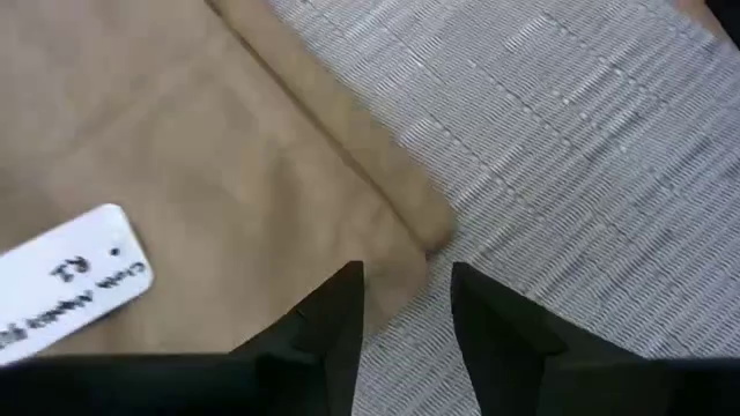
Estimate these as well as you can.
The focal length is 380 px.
With respect to the cloth seen at (155, 125), the fingertips show up on the right side of the frame.
The direction the white tag must move sideways to be horizontally centred in the image is right.
For the cloth seen at (155, 125) versus the white tag in the camera frame, the vertical direction is up.
